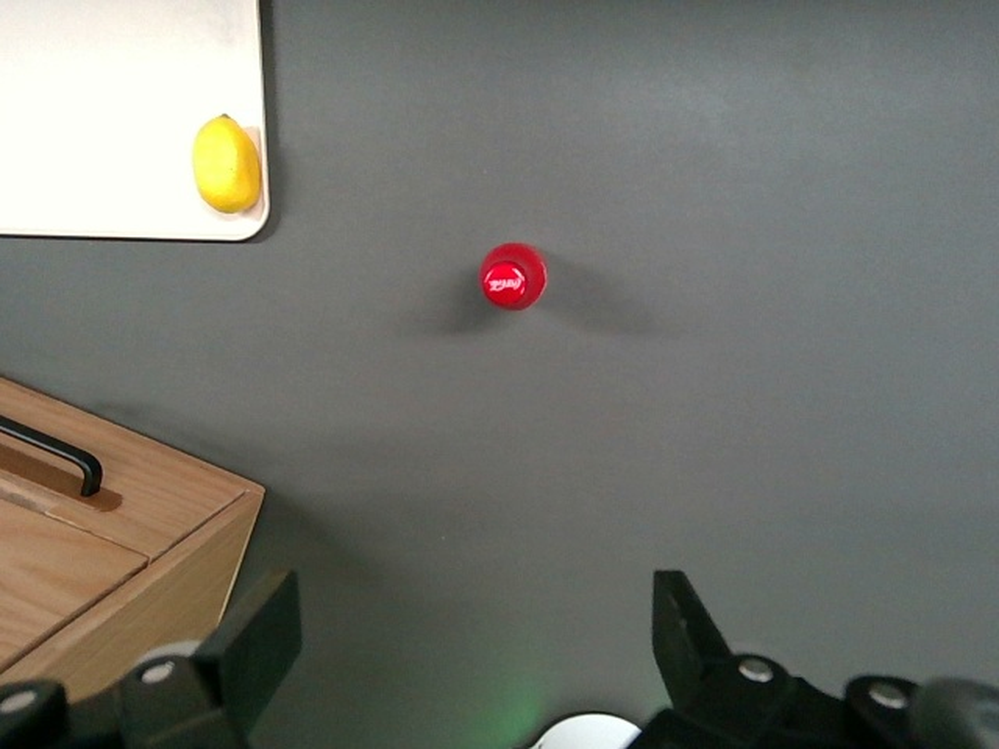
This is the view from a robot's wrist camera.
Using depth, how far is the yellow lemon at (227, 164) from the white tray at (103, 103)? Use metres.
0.153
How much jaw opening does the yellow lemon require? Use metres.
0.055
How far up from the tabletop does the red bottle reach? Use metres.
0.189
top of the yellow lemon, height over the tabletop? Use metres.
0.048
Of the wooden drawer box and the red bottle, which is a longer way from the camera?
wooden drawer box
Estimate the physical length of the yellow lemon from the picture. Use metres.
0.081
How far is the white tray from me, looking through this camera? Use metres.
0.554
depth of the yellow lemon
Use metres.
0.519
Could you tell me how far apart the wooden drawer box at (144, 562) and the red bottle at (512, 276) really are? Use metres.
0.359
